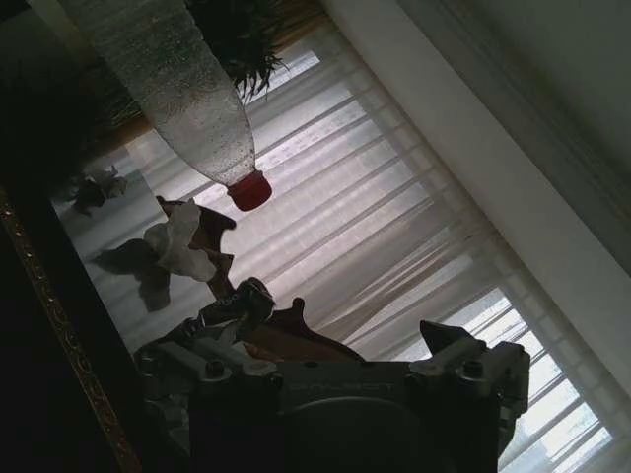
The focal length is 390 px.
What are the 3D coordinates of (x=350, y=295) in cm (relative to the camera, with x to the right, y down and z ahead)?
(26.3, 36.0, 250.9)

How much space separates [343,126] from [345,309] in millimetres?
1303

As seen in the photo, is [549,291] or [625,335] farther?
[549,291]

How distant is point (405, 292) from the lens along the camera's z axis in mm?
2517

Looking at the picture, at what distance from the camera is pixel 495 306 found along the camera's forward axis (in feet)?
8.220

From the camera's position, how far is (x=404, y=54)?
2223 mm

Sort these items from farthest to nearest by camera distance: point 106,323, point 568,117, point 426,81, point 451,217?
1. point 451,217
2. point 426,81
3. point 568,117
4. point 106,323

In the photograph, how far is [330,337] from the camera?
2.430 meters

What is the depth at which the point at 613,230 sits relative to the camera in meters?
1.687

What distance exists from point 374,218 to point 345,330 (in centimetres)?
77.4

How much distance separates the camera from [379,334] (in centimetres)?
246.0

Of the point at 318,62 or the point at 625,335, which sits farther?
the point at 318,62

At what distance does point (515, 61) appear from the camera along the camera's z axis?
186.8 cm

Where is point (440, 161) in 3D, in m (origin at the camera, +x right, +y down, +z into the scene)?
(0.922, -0.559, 2.720)

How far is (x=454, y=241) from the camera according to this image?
8.513 feet

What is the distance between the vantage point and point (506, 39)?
1.866 m

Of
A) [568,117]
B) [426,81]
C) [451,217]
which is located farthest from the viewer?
[451,217]

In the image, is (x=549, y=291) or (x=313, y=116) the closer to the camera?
(x=549, y=291)

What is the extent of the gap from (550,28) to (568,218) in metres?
0.839

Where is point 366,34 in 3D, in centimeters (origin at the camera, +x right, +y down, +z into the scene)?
(36.8, -134.2, 250.1)

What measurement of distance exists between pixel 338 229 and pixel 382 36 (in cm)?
122.4

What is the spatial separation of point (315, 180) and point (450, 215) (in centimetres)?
95.7

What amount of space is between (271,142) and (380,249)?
3.531 feet
